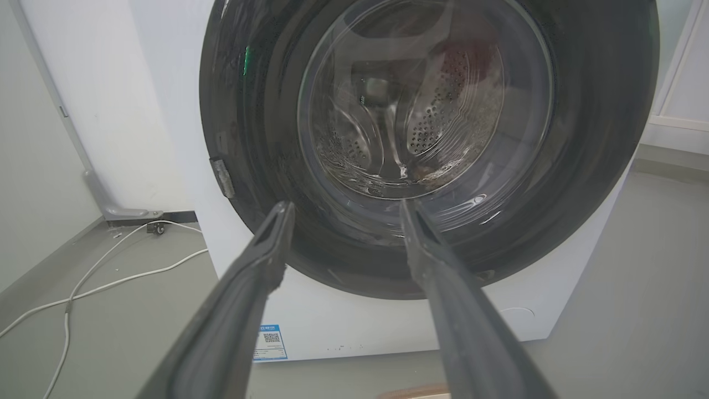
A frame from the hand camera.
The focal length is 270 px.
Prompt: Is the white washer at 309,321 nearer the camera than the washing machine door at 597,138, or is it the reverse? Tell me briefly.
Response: The washing machine door is closer to the camera.

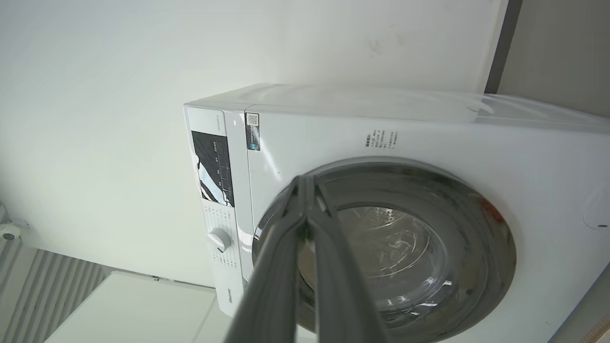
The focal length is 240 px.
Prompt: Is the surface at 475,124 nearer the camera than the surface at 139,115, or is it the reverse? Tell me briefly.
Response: The surface at 475,124 is closer to the camera.

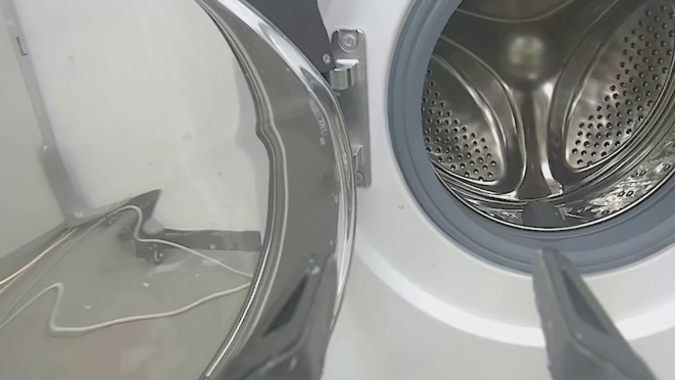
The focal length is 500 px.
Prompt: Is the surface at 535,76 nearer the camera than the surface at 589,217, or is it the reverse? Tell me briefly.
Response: The surface at 589,217 is closer to the camera.

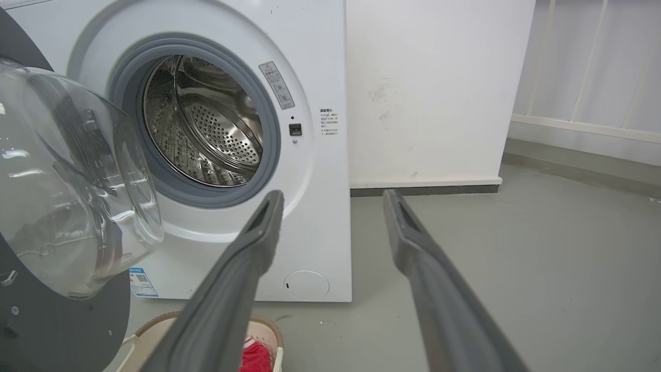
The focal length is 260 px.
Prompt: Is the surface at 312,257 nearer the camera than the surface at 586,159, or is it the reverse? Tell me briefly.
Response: The surface at 312,257 is closer to the camera.

